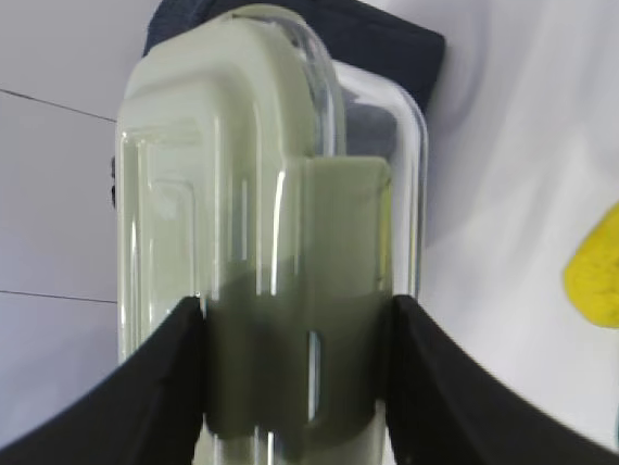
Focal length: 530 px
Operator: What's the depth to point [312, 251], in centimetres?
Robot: 9.1 centimetres
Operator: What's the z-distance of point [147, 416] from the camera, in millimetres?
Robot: 75 millimetres
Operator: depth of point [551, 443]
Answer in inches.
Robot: 2.7 inches
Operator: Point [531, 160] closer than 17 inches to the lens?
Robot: yes
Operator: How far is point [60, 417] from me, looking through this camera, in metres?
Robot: 0.076 metres
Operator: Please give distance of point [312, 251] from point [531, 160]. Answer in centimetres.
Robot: 28.2 centimetres
